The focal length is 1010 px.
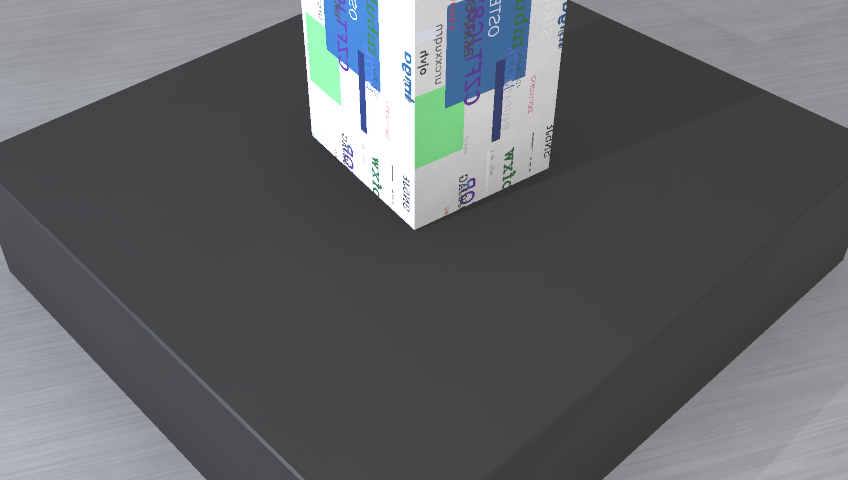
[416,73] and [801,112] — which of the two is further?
[801,112]

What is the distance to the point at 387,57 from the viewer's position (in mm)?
313

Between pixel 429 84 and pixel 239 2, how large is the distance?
1.023 feet

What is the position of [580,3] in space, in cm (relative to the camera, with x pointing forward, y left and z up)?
(59.0, -9.1, 13.8)

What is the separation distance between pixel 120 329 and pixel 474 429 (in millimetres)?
126

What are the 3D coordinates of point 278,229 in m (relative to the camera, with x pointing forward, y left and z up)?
(0.346, 0.050, 0.004)

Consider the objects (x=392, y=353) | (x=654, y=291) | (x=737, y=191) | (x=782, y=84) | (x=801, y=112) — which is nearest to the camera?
(x=392, y=353)

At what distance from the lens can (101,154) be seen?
37.7cm

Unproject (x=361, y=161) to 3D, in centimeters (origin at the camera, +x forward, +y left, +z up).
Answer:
(35.8, 2.2, 2.8)

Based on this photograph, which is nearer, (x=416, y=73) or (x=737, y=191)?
(x=416, y=73)

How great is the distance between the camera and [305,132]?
1.274ft

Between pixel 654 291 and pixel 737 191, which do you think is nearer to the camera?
pixel 654 291

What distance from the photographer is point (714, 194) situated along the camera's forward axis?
1.186 ft

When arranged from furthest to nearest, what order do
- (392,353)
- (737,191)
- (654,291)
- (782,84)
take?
1. (782,84)
2. (737,191)
3. (654,291)
4. (392,353)

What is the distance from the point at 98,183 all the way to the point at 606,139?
0.189 metres

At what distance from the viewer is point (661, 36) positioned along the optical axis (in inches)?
22.13

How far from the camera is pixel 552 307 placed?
0.318 meters

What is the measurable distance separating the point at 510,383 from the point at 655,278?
0.067m

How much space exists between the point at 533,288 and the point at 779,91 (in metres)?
0.262

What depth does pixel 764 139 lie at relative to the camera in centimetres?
38.7

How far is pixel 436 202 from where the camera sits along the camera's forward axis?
343 millimetres

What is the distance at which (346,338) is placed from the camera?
0.308 metres
